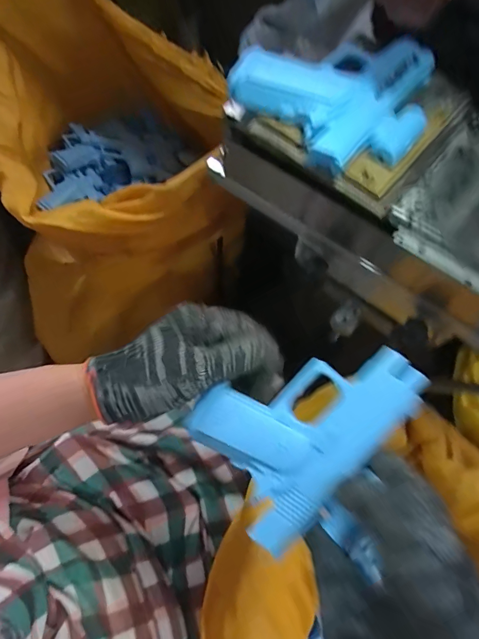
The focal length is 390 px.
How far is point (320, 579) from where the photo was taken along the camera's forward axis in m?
0.210

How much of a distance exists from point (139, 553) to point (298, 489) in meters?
0.215

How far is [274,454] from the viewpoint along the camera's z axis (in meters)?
0.243

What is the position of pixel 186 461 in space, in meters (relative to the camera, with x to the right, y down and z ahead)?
(-0.060, 0.161, 0.438)

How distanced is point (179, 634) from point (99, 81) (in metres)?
0.856

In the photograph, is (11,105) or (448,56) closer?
(448,56)

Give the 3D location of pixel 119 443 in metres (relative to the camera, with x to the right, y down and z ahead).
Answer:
(-0.132, 0.136, 0.426)

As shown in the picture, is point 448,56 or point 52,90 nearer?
point 448,56

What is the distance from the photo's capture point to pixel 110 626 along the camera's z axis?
291mm

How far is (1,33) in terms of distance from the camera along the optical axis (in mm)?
616

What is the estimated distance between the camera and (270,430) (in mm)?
251

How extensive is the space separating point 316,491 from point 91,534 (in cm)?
23.2

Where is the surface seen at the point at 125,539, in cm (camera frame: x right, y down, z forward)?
(-10.6, 20.6, 36.1)

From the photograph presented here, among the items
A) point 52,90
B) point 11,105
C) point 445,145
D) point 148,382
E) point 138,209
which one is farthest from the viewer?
point 52,90

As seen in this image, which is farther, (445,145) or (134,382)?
(445,145)

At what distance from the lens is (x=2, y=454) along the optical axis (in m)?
0.283

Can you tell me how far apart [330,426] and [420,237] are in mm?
142

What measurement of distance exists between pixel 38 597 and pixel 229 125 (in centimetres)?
33.8

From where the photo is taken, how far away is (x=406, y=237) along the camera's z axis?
0.873 ft

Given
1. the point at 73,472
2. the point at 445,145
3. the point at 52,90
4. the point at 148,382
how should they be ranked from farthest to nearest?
the point at 52,90 > the point at 73,472 > the point at 445,145 > the point at 148,382

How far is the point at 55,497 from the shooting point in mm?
382

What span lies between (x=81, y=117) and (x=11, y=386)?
27.70 inches

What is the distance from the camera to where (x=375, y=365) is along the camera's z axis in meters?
0.254
